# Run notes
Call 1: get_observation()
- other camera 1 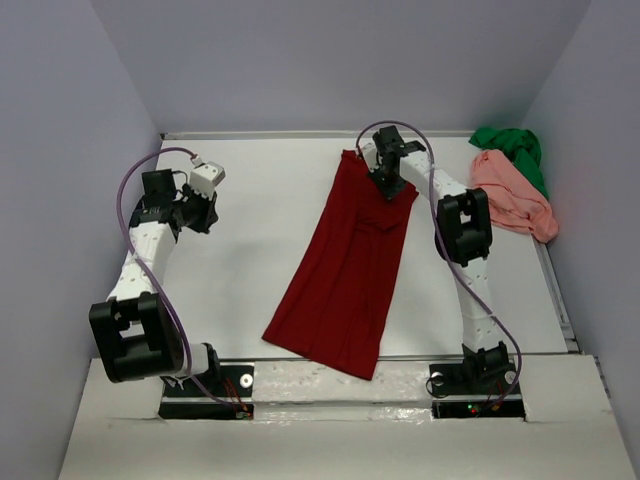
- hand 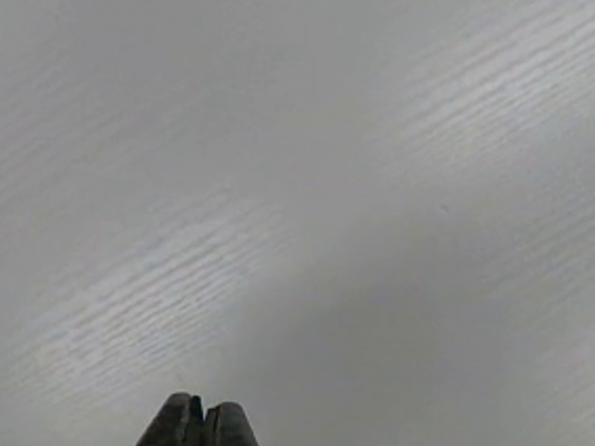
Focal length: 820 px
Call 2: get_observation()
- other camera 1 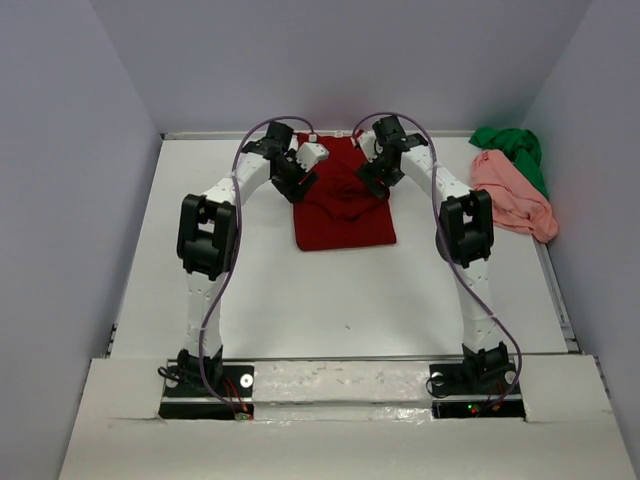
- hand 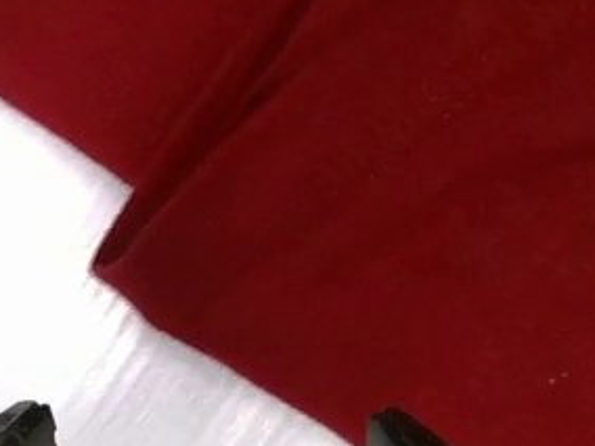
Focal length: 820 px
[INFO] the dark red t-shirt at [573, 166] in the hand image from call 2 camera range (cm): 17.5
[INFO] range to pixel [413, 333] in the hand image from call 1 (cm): 27.7
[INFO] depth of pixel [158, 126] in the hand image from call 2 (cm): 17.6
